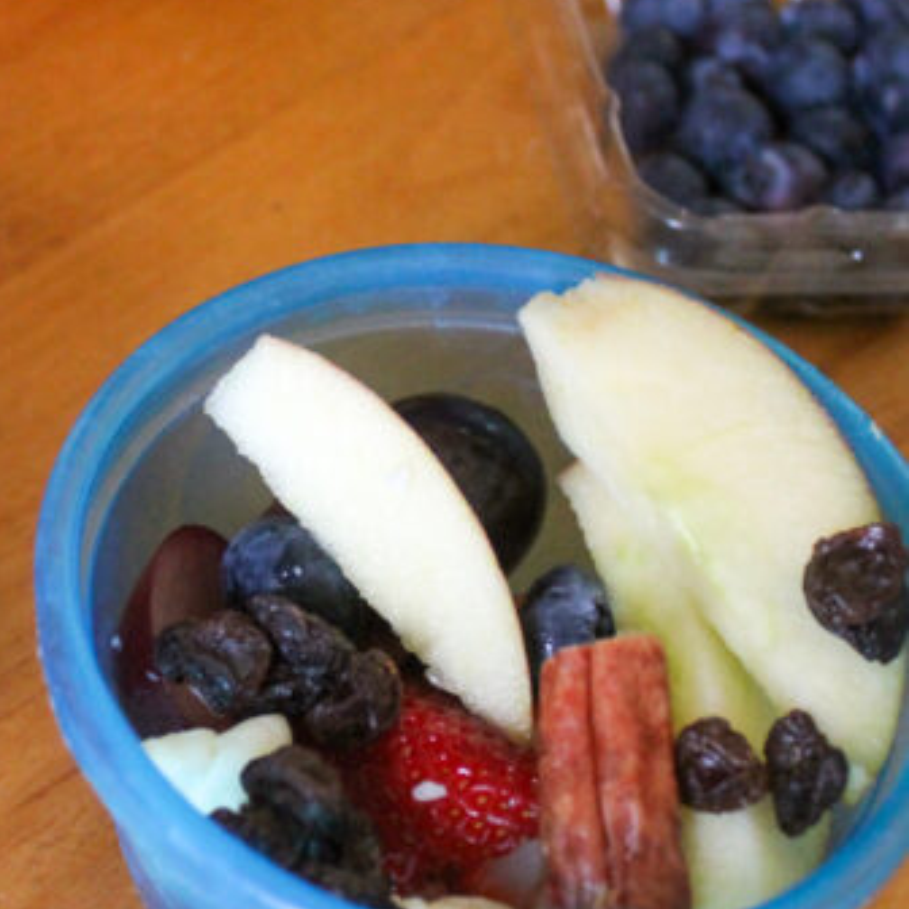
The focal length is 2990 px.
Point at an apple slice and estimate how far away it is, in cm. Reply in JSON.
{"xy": [696, 693], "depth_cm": 33.8}
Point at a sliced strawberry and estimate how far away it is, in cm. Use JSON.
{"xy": [442, 794], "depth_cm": 33.1}
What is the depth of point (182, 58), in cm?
47.2
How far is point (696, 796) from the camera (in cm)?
32.2
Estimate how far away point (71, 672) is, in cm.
32.1
